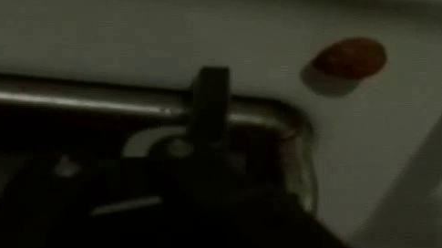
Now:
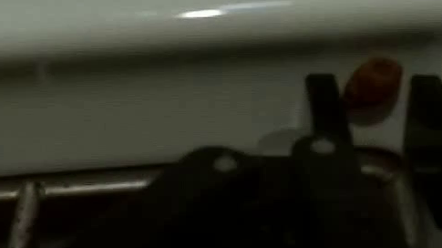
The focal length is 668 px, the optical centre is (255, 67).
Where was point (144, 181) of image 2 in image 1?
[32, 98]
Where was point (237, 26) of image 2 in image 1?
out of view
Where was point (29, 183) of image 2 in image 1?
out of view
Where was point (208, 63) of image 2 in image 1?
out of view
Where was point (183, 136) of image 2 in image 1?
[93, 53]
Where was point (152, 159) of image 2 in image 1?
[45, 72]
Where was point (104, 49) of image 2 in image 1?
out of view
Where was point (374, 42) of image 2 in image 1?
out of view
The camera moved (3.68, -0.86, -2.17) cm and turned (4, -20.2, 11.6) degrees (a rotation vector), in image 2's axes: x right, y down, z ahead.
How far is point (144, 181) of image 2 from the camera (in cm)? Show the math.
Same point in image 1: (32, 98)
Lens distortion: small
With the camera's turn undone = (32, 98) rotated by (-4, 20.2, -11.6) degrees = (288, 162)
Disparity in x = 288 - 144 = 144 px
Pixels from centre = 288 - 255 = 33 px
Depth = (focal length * move right - pixels from centre * move ahead) / disparity = (668 * 3.68 - 33 * (-2.17)) / 144 = (2458.24 - (-71.61)) / 144 = 2529.85 / 144 = 17.6 cm
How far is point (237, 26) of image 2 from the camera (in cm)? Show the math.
Same point in image 1: out of view, so can't triangulate
Depth ~ 15.3 cm
